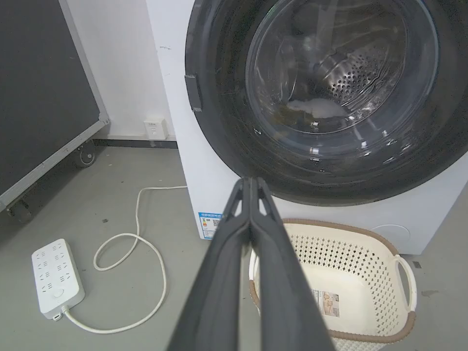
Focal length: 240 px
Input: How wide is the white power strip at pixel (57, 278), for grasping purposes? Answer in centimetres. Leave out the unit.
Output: 10.7
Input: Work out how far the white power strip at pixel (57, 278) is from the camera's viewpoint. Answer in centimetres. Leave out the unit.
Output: 62.2
